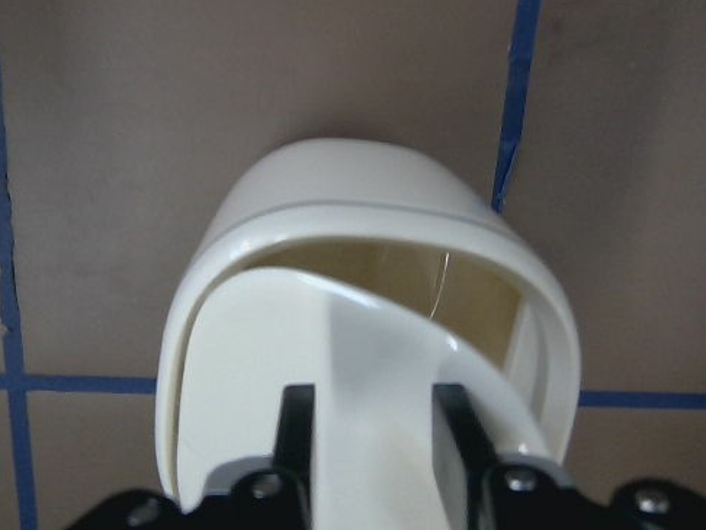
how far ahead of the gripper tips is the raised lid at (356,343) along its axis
0.5 in
